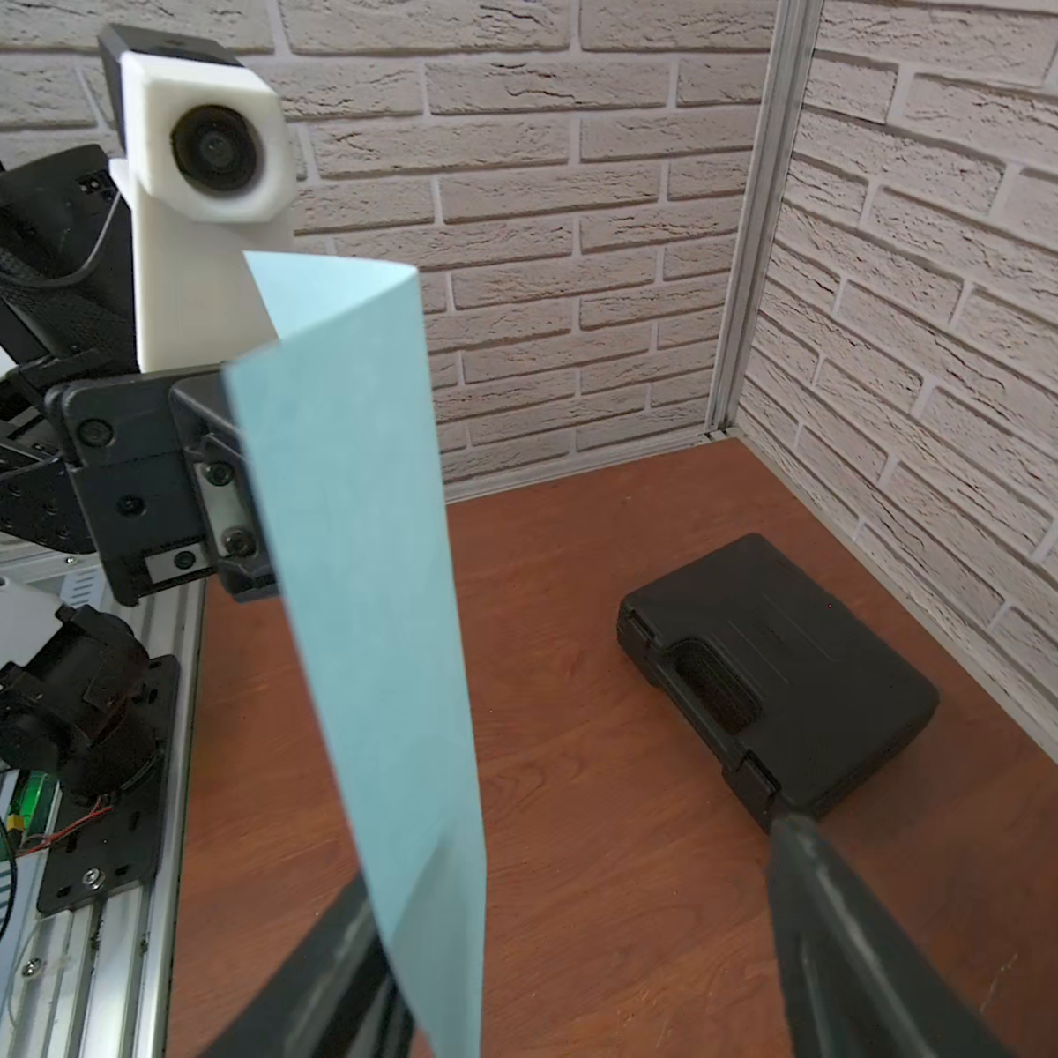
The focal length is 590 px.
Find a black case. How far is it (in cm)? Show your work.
Position in the image: (802, 699)
Opposite edges: (695, 560), (864, 779)
Apparent span = sqrt((864 - 695)**2 + (779 - 560)**2) = 277 px
Actual span ~ 23.0 cm
Distance = focal length * actual span / apparent span = 590 * 23.0 / 277 = 49.0 cm
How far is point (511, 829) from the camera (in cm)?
47.6
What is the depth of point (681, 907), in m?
0.44
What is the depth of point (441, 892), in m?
0.08
